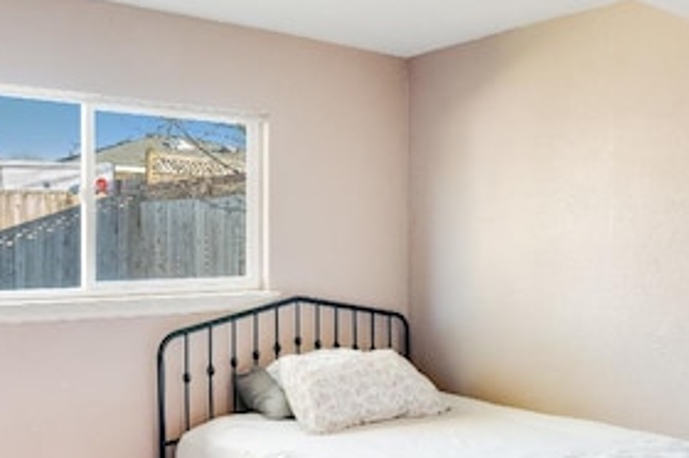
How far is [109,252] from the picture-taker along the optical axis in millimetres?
3443

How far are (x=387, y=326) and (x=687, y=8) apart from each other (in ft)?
6.88

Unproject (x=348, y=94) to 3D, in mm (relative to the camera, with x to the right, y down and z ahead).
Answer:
(1, -706, 4215)

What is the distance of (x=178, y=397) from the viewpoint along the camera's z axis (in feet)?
11.6

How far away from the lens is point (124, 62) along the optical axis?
3.38 m

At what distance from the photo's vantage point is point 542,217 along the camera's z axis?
3.81m

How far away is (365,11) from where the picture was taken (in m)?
3.60

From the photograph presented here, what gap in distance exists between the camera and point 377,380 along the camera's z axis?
348 centimetres

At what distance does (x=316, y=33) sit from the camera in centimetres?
395

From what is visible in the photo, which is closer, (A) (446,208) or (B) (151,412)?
(B) (151,412)

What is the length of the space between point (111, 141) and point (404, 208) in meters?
1.72

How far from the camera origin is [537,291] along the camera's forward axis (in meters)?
3.82

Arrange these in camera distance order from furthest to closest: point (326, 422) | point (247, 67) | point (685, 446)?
1. point (247, 67)
2. point (326, 422)
3. point (685, 446)

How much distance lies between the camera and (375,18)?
3.72m

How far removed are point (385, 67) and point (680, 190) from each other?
5.62 ft

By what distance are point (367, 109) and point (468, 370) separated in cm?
148

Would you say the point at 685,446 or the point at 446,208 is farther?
the point at 446,208

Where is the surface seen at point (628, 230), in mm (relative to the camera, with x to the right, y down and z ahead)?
(1191, 13, 3493)

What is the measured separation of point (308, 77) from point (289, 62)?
0.45 ft

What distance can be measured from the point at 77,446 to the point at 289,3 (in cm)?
212

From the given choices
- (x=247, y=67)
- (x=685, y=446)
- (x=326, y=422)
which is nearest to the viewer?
(x=685, y=446)

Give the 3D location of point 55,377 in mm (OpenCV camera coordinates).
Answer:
(-1213, 623, 3128)

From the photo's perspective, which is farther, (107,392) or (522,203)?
(522,203)
